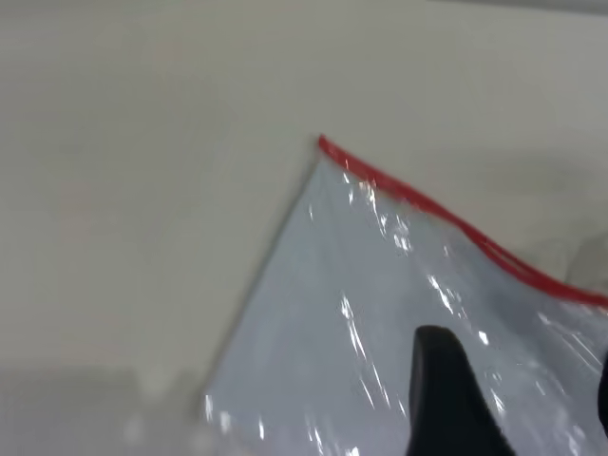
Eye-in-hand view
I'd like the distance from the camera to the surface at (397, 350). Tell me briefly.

Estimated at 45.9 cm.

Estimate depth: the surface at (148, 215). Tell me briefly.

42.5 cm or so.

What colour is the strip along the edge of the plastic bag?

The strip along the edge of the bag is red.

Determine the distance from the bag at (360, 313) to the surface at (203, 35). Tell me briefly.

Around 26.3 cm.

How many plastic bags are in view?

One plastic bag.

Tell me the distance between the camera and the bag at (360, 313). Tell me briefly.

About 45.8 cm.

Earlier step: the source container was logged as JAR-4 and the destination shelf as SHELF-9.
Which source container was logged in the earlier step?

The source container was logged as JAR-4.

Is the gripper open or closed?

The gripper is open, with a gap between its black fingers.

